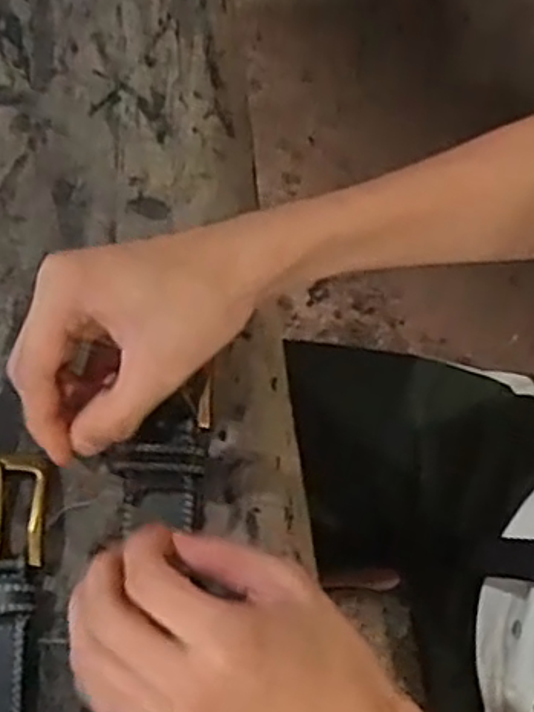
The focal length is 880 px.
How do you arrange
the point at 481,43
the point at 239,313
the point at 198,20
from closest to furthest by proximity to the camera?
the point at 239,313 < the point at 198,20 < the point at 481,43

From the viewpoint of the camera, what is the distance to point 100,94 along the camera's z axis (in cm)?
49.6

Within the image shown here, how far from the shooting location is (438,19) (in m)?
1.52

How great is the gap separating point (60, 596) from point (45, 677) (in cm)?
3.6

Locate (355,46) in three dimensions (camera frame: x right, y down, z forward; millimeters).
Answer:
(147, -502, 1483)

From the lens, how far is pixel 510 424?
1.791 feet

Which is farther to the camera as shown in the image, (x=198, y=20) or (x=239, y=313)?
(x=198, y=20)

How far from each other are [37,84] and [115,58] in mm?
45

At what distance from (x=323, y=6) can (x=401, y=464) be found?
1.15 m

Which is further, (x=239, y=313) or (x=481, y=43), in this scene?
(x=481, y=43)

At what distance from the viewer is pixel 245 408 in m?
0.43

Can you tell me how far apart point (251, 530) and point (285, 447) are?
0.05 meters

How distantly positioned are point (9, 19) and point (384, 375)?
0.31 meters

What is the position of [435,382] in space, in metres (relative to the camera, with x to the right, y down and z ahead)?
(0.112, 0.018, 0.581)

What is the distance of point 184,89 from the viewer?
492mm

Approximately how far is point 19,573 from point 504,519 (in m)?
0.28

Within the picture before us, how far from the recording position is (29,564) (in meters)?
0.40

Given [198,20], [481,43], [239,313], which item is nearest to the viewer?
[239,313]

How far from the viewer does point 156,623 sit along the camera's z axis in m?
0.32

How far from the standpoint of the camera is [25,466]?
0.42 meters

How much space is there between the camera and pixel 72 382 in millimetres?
404

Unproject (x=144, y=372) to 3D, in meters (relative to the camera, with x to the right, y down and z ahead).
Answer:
(-0.049, 0.008, 0.361)
